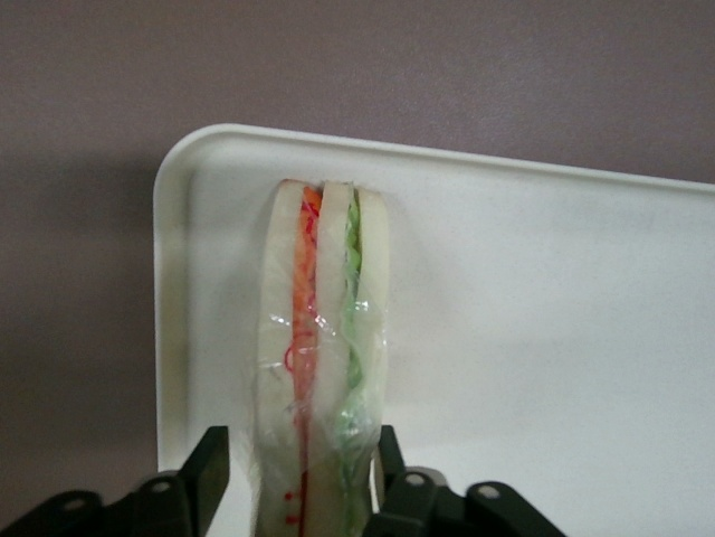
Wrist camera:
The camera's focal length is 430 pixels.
Operator: What is the depth value of the spot at 45,133? (in inches)
Robot: 7 in
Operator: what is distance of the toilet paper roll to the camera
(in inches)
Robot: I can't see the toilet paper roll here.
